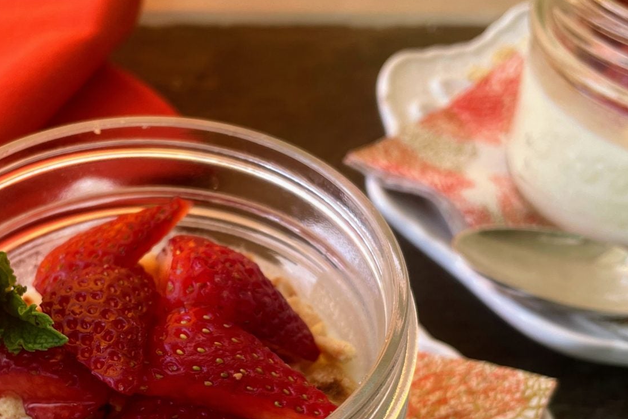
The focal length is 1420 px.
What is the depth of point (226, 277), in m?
0.240
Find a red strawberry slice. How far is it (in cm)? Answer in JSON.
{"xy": [229, 372], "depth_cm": 22.3}
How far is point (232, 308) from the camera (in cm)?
23.9
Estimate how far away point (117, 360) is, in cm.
22.4
